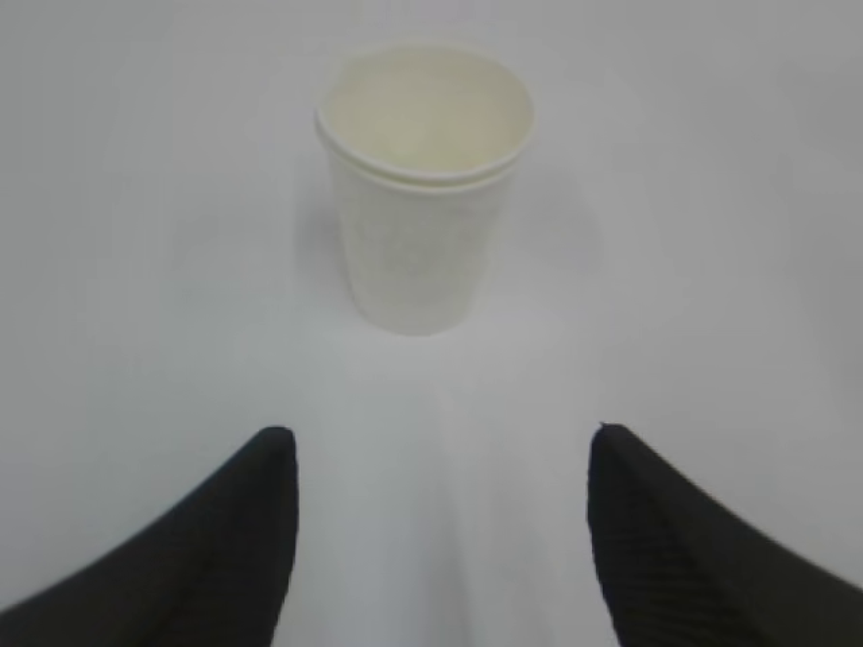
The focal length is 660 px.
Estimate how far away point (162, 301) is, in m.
0.262
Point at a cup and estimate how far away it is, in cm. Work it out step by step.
Location: (424, 124)
Opposite edges: (360, 309), (449, 44)
Span in the image = sqrt((449 - 360)^2 + (309 - 44)^2) = 280 px
True span ≈ 10.2 cm
Depth = focal length * true span / span in the image = 660 * 10.2 / 280 = 24.0 cm
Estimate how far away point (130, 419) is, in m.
0.227
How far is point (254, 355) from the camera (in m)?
0.247
